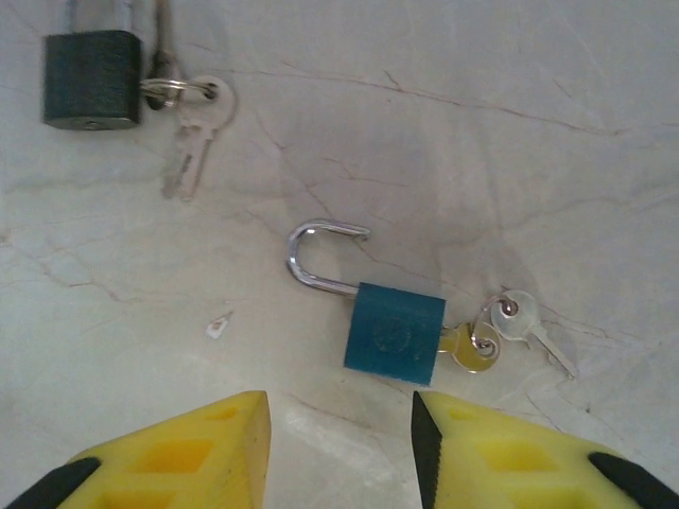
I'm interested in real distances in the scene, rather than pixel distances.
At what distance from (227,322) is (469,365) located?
0.245 ft

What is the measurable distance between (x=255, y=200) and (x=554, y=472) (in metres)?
0.104

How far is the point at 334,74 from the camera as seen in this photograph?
127 millimetres

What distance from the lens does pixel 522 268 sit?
0.117 metres

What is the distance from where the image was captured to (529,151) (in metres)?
0.116

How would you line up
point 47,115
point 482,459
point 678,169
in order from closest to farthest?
point 482,459 → point 678,169 → point 47,115

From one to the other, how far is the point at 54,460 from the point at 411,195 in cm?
15.3

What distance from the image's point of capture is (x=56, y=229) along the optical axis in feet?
0.477

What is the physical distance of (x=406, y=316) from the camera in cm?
11.3

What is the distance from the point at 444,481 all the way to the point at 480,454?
10 mm

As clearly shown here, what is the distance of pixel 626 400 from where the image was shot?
11.2 centimetres

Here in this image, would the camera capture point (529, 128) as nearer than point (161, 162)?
Yes

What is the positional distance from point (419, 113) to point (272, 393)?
3.79 inches

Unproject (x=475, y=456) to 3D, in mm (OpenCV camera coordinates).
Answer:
(22, 31, 64)

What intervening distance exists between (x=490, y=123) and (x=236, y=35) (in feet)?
0.276

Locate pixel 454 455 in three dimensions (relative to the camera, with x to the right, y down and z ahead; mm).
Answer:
(19, 32, 66)

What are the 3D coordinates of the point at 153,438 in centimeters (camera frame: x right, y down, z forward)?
(-3.0, 3.0, 6.9)

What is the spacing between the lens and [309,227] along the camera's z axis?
12.8cm

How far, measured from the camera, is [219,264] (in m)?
0.134

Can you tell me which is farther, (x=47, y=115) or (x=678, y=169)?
(x=47, y=115)

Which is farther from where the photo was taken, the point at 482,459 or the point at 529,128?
the point at 529,128

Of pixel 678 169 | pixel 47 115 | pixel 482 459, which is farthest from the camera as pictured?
pixel 47 115

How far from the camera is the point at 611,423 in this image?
112 mm
